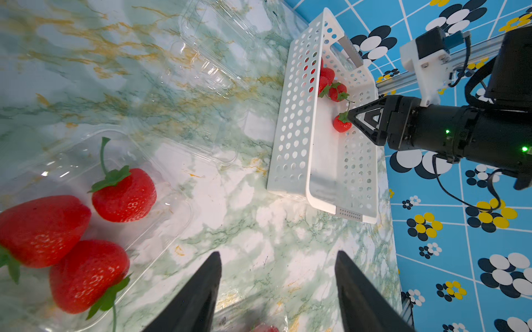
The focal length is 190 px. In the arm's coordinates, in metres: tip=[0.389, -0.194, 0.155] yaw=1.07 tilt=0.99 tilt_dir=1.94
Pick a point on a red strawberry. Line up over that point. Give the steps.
Red strawberry: pixel (87, 275)
Spot straight below the gripper: (181, 232)
Offset right in the image ≈ -0.066 m
Offset up in the image ≈ -0.017 m
Image right, in the arm's axes = (cos(yaw), sin(yaw)) = (cos(1.07), sin(1.07)) = (0.480, 0.877)
Image up, in the arm's axes = (-sin(yaw), cos(yaw)) = (-0.877, 0.480)
Move = offset right × image right + offset up × image up = -0.066 × (0.480, 0.877) + (-0.017) × (-0.877, 0.480) = (-0.017, -0.066) m
Target = tip + move = (0.389, -0.194) + (-0.017, -0.066) = (0.372, -0.260) m
Distance to move = √((-0.017)² + (-0.066)²) = 0.068 m
Already lined up (within 0.02 m)? 0.068 ≥ 0.02, so no
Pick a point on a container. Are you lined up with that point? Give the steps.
Container: pixel (63, 172)
Spot straight below the gripper: (181, 232)
Offset right in the image ≈ -0.090 m
Offset up in the image ≈ 0.049 m
Image right, in the arm's axes = (cos(yaw), sin(yaw)) = (cos(1.07), sin(1.07)) = (0.480, 0.877)
Image up, in the arm's axes = (-sin(yaw), cos(yaw)) = (-0.877, 0.480)
Move = offset right × image right + offset up × image up = -0.090 × (0.480, 0.877) + 0.049 × (-0.877, 0.480) = (-0.086, -0.055) m
Target = tip + move = (0.389, -0.194) + (-0.086, -0.055) = (0.303, -0.249) m
Distance to move = √((-0.086)² + (-0.055)²) = 0.102 m
Lined up (within 0.02 m)? 0.102 ≥ 0.02, so no
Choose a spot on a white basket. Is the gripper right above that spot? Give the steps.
White basket: pixel (324, 163)
Spot straight below the gripper: (181, 232)
Offset right in the image ≈ 0.265 m
Offset up in the image ≈ 0.102 m
Image right, in the arm's axes = (cos(yaw), sin(yaw)) = (cos(1.07), sin(1.07)) = (0.480, 0.877)
Image up, in the arm's axes = (-sin(yaw), cos(yaw)) = (-0.877, 0.480)
Move = offset right × image right + offset up × image up = 0.265 × (0.480, 0.877) + 0.102 × (-0.877, 0.480) = (0.038, 0.281) m
Target = tip + move = (0.389, -0.194) + (0.038, 0.281) = (0.427, 0.087) m
Distance to move = √(0.038² + 0.281²) = 0.284 m
Lined up (within 0.02 m)? 0.284 ≥ 0.02, so no
